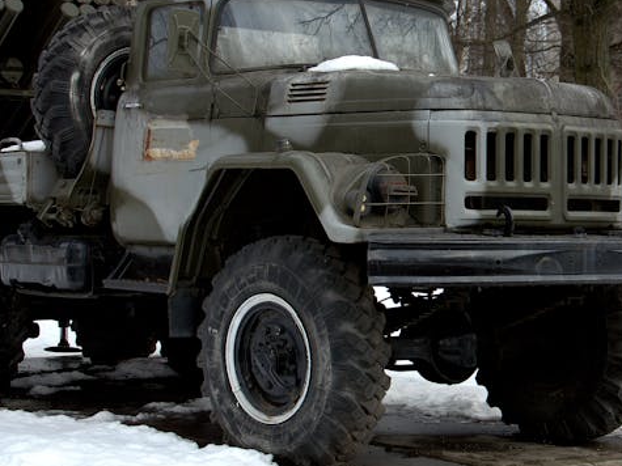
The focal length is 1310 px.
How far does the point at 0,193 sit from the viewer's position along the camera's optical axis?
8.88 meters

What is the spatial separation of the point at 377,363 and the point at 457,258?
653mm

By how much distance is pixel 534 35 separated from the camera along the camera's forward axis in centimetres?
2969

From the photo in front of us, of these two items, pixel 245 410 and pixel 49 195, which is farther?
pixel 49 195

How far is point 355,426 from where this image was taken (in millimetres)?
6308

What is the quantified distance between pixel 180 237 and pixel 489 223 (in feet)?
5.93

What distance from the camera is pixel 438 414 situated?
29.3 ft

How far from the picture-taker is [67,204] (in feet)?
27.7

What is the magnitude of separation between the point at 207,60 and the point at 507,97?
188 centimetres

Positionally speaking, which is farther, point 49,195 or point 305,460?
point 49,195

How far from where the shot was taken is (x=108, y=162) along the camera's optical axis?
8.36 metres

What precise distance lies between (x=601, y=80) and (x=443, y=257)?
22.6ft

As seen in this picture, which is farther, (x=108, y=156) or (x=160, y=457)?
(x=108, y=156)

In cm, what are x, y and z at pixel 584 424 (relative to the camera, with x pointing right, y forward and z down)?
(160, 775, 112)

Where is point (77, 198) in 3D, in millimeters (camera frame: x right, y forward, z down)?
(-1500, 8414, -223)

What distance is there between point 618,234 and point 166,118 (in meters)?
2.71

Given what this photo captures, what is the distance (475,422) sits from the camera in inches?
342

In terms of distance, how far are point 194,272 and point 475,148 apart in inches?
72.9

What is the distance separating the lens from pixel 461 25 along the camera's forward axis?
22.7 meters

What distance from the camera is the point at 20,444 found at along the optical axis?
6.60 meters

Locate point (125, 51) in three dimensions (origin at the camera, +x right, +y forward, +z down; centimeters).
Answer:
(-123, 863, -120)
